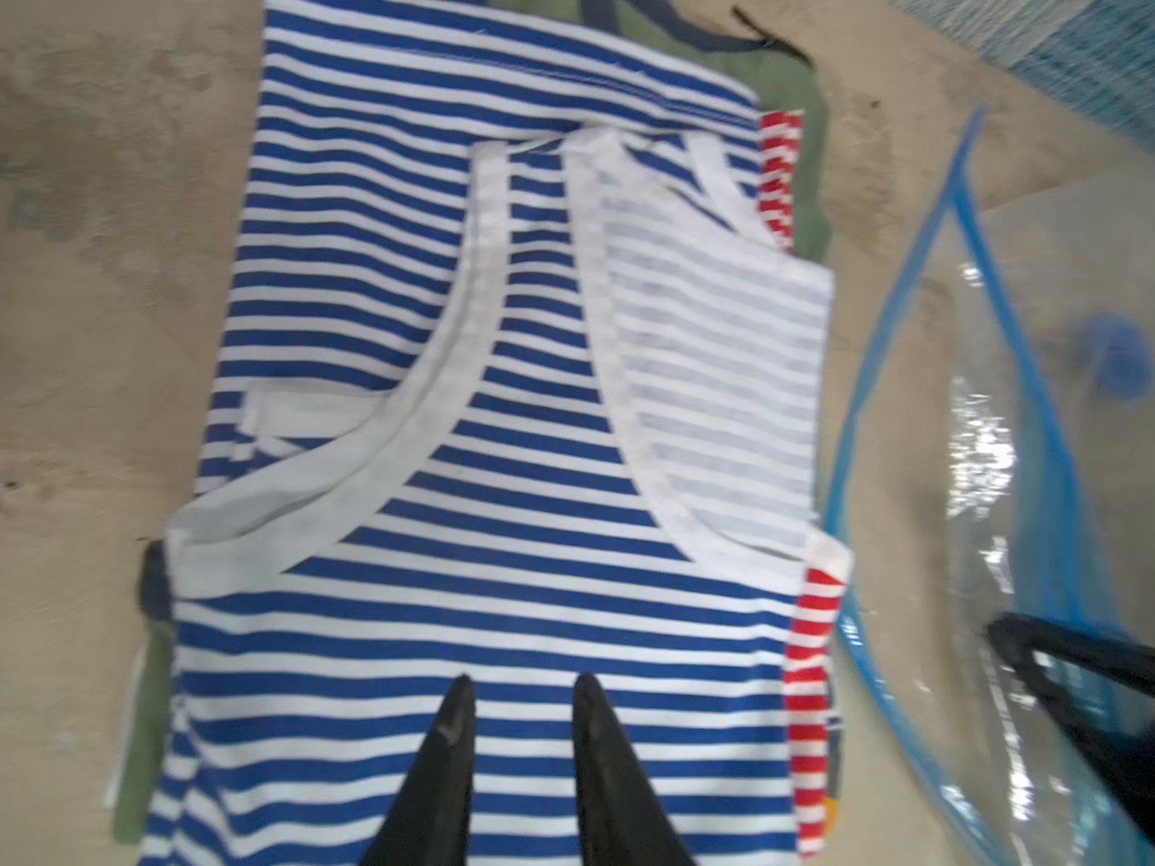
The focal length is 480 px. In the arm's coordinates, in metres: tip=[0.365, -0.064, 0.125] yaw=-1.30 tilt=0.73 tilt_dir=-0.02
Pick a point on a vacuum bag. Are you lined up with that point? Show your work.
Vacuum bag: pixel (984, 464)
Where the gripper would land, going straight down: (475, 630)
Offset right in the picture ≈ 0.295 m
Offset up in the picture ≈ 0.065 m
Picture right, in the arm's axes = (cos(yaw), sin(yaw)) = (cos(-1.30), sin(-1.30)) = (0.267, -0.964)
Picture up, in the arm's axes = (-sin(yaw), cos(yaw)) = (0.964, 0.267)
Move = offset right × picture right + offset up × picture up = 0.295 × (0.267, -0.964) + 0.065 × (0.964, 0.267) = (0.141, -0.267) m
New position = tip + move = (0.365, -0.064) + (0.141, -0.267) = (0.506, -0.331) m
Distance to move = √(0.141² + (-0.267)²) = 0.302 m
Lined up (within 0.02 m)? 0.302 ≥ 0.02, so no
